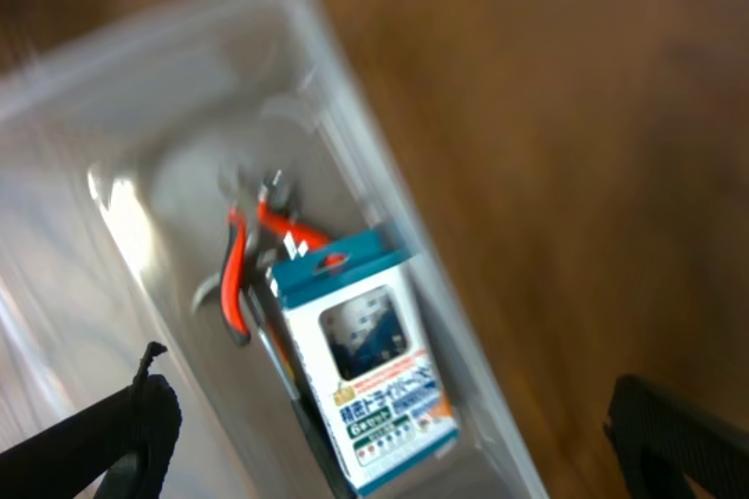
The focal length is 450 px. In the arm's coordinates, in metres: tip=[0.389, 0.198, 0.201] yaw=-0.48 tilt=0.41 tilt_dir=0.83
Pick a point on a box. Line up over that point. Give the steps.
Box: pixel (343, 290)
Where the gripper would land: (358, 296)
Gap right in the image ~ -0.009 m
Gap up in the image ~ 0.004 m
Image right, in the arm's axes = (cos(yaw), sin(yaw)) = (cos(-0.48), sin(-0.48)) = (0.887, -0.462)
Image up, in the arm's axes = (-sin(yaw), cos(yaw)) = (0.462, 0.887)
Move = gap right * image right + gap up * image up = -0.009 * (0.887, -0.462) + 0.004 * (0.462, 0.887) = (-0.006, 0.008) m
New position = tip + move = (0.389, 0.198) + (-0.006, 0.008) = (0.383, 0.206) m
Length of the move = sqrt((-0.006)**2 + 0.008**2) = 0.010 m
Lined up already (within 0.02 m)? 0.010 < 0.02, so yes
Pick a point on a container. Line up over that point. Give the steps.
Container: pixel (207, 90)
Where the gripper would land: (358, 296)
Gap right in the image ~ -0.098 m
Gap up in the image ~ 0.130 m
Image right, in the arm's axes = (cos(yaw), sin(yaw)) = (cos(-0.48), sin(-0.48)) = (0.887, -0.462)
Image up, in the arm's axes = (-sin(yaw), cos(yaw)) = (0.462, 0.887)
Move = gap right * image right + gap up * image up = -0.098 * (0.887, -0.462) + 0.130 * (0.462, 0.887) = (-0.027, 0.161) m
New position = tip + move = (0.389, 0.198) + (-0.027, 0.161) = (0.362, 0.359) m
Length of the move = sqrt((-0.027)**2 + 0.161**2) = 0.163 m
Lined up already (within 0.02 m)? 0.163 >= 0.02, so no
